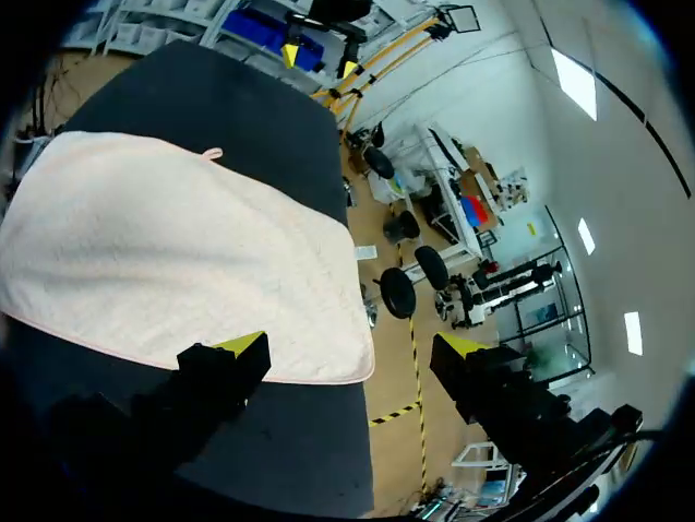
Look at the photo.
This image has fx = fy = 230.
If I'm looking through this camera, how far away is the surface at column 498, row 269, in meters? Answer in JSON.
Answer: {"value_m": 3.894}
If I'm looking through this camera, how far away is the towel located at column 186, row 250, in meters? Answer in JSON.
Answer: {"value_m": 0.247}
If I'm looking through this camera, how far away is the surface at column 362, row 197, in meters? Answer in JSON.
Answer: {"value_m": 1.962}
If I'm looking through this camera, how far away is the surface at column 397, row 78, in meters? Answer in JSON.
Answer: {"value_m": 1.650}
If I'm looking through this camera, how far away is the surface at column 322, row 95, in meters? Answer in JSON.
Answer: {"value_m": 1.489}
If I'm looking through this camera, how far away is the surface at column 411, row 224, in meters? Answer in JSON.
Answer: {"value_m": 1.925}
